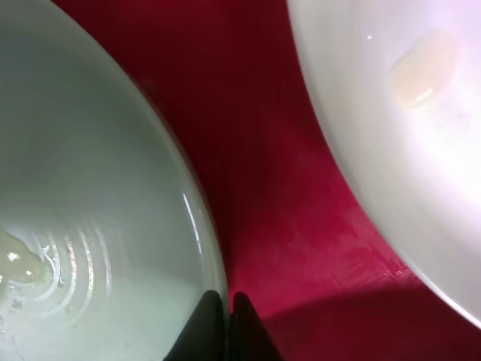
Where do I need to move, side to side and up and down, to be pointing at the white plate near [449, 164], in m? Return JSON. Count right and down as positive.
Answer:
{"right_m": 0.046, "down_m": -0.047}
